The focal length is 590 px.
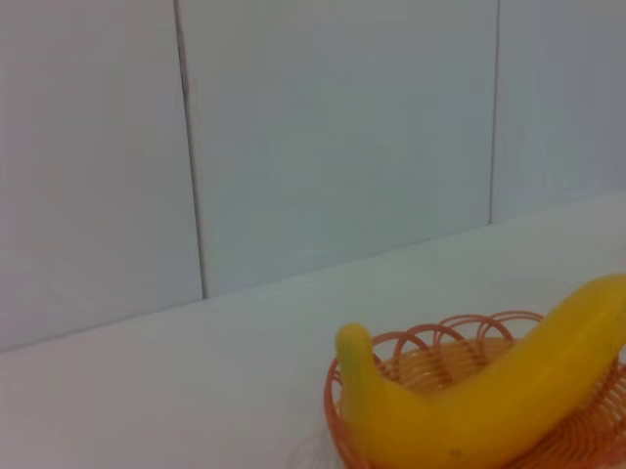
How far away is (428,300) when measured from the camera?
0.51 metres

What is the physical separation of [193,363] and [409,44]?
0.38 metres

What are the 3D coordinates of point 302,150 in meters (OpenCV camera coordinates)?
(-0.003, -0.080, 0.552)

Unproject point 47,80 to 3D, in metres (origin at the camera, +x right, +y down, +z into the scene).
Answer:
(-0.179, -0.109, 0.416)

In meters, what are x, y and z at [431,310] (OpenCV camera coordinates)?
(0.103, 0.060, 0.492)

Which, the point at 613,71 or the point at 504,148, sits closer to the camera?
the point at 504,148

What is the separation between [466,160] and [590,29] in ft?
0.85

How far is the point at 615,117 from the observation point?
2.776ft

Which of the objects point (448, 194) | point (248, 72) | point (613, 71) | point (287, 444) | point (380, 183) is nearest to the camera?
point (287, 444)

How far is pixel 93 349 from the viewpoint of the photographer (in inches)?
17.43

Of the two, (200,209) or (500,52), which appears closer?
(200,209)

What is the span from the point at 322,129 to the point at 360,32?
0.10 metres

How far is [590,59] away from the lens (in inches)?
30.58

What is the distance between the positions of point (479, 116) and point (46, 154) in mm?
466

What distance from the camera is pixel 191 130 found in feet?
1.59

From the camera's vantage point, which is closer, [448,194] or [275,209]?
[275,209]

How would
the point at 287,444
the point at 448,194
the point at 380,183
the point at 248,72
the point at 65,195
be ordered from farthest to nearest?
the point at 448,194 > the point at 380,183 > the point at 248,72 > the point at 65,195 > the point at 287,444

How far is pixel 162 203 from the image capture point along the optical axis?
1.593 ft

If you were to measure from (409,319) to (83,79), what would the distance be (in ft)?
0.99

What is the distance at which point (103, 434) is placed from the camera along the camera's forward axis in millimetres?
337

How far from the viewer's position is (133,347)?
44.2cm

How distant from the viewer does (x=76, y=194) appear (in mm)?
446

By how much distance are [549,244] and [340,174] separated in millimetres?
252
